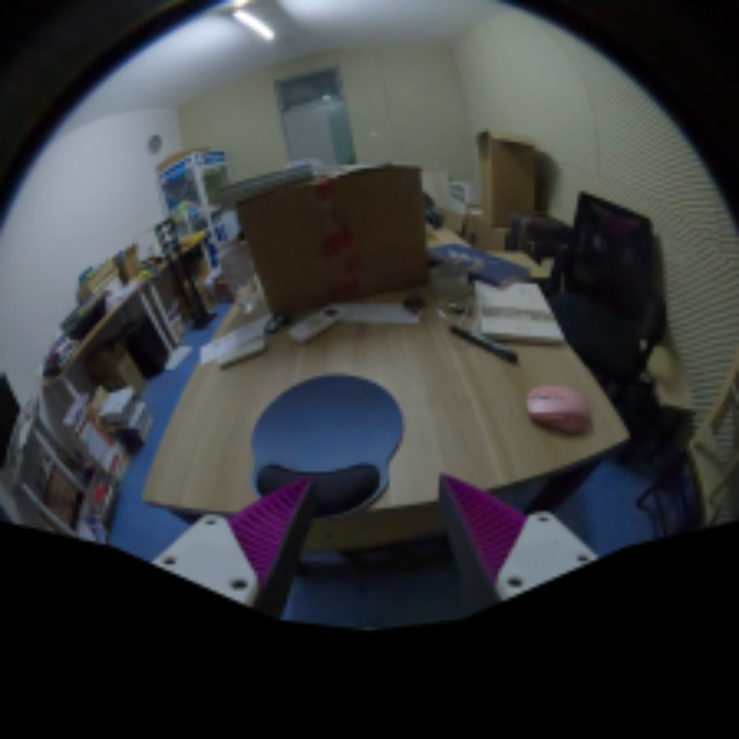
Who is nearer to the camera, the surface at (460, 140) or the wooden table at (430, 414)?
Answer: wooden table at (430, 414)
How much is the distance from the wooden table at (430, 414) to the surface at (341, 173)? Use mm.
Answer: 518
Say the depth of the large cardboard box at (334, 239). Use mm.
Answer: 599
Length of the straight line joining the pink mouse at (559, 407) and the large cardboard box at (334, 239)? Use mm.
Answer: 552
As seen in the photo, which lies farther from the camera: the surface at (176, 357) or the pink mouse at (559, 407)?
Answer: surface at (176, 357)
